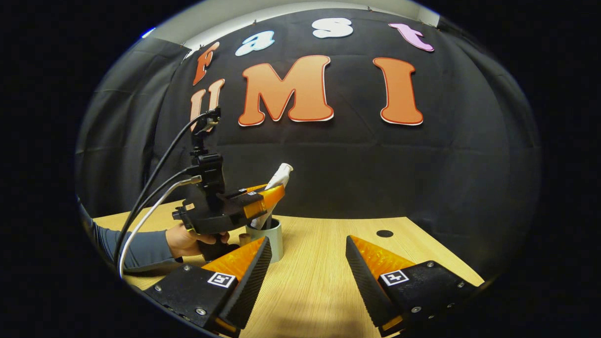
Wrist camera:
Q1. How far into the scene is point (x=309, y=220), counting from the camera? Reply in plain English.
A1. Its depth is about 53.5cm.

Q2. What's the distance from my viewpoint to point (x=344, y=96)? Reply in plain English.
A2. Approximately 44.6cm.

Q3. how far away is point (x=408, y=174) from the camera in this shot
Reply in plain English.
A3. Depth: 43.8cm.

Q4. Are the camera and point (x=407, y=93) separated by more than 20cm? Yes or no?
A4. yes

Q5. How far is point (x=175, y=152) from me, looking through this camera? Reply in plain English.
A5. Estimated at 69.7cm.

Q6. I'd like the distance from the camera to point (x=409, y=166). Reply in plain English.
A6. Its depth is about 43.3cm.

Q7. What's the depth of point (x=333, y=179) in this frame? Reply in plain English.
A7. Its depth is about 51.5cm.

